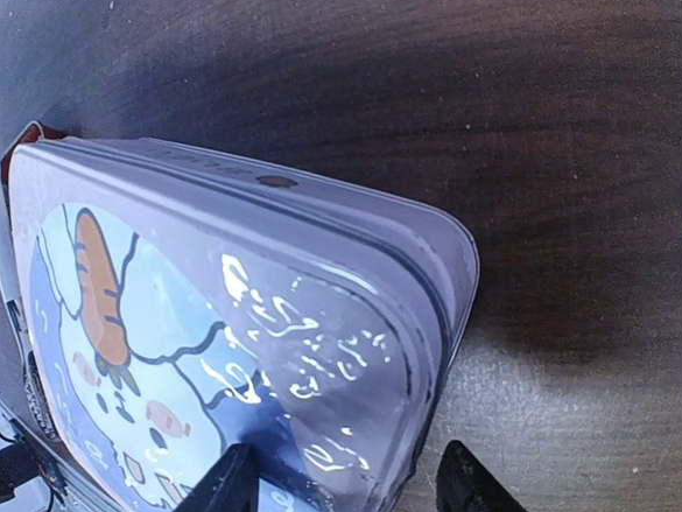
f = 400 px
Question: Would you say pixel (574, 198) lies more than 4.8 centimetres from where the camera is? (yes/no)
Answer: yes

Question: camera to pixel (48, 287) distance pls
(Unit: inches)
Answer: It's about 4.7 inches away.

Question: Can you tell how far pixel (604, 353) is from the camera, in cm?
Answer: Its depth is about 10.6 centimetres.

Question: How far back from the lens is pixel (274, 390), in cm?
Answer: 7.8 centimetres.

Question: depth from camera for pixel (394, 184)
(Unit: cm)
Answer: It's about 12.7 centimetres away.

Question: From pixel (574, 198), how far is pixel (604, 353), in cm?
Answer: approx 5.1 centimetres

